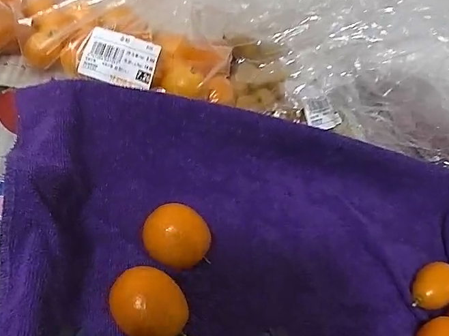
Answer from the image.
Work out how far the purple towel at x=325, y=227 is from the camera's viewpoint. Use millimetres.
Approximately 271 mm.

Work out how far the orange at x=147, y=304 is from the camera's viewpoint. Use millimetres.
Approximately 174 mm.

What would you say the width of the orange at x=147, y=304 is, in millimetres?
The orange at x=147, y=304: about 36 mm.

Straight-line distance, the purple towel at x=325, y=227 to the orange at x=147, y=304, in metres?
Around 0.15 m, point to point.

